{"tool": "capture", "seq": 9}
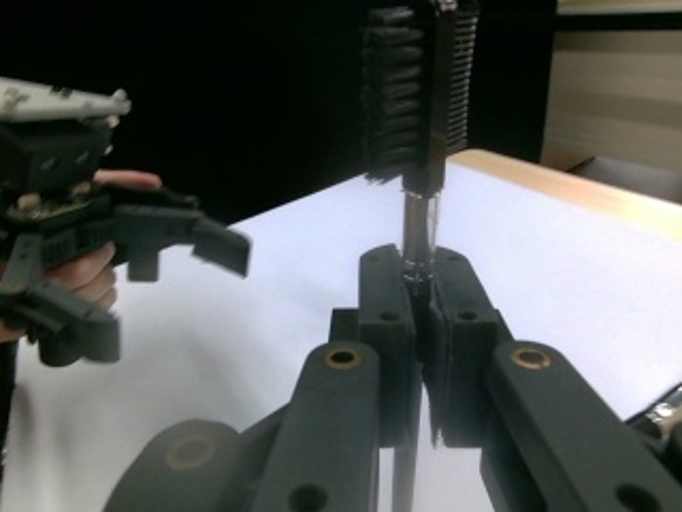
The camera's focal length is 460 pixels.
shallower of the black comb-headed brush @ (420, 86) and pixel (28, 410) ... black comb-headed brush @ (420, 86)
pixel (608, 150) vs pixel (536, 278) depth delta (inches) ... 44.8
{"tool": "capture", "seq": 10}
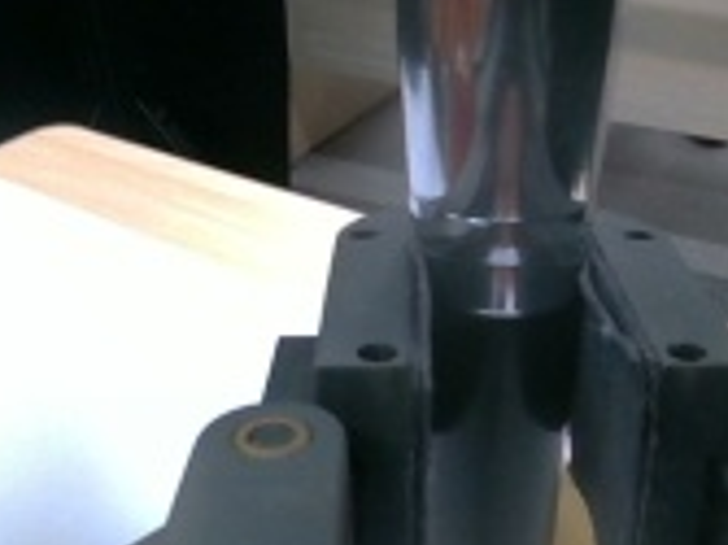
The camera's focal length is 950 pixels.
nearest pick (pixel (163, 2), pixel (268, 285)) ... pixel (268, 285)
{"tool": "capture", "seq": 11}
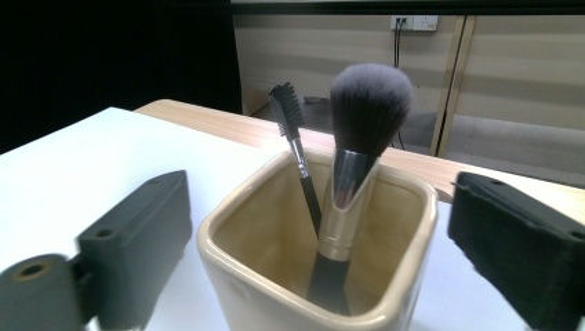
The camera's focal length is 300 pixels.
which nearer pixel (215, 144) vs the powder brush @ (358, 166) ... powder brush @ (358, 166)
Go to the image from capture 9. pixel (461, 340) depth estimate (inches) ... 2.9
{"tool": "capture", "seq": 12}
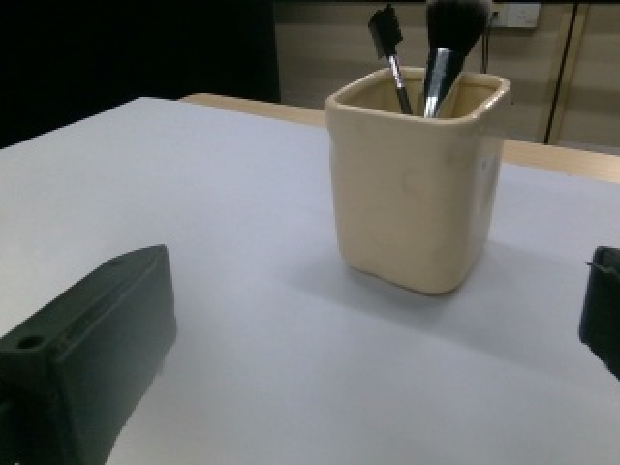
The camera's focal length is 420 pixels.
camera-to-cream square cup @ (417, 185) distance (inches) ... 7.9
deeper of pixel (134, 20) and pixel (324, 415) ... pixel (134, 20)
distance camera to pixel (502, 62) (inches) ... 51.0
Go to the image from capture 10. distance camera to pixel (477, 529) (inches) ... 3.8
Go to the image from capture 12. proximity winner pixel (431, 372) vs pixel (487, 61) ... pixel (431, 372)
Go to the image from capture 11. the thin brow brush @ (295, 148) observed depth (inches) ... 6.1
